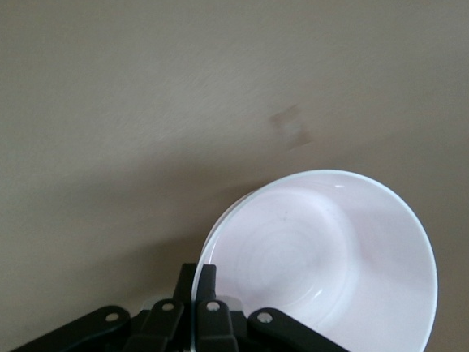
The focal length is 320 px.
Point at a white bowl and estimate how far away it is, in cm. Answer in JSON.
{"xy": [324, 246], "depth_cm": 19.1}
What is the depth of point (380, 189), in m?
0.153
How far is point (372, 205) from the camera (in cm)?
16.5
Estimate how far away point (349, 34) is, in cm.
21.9
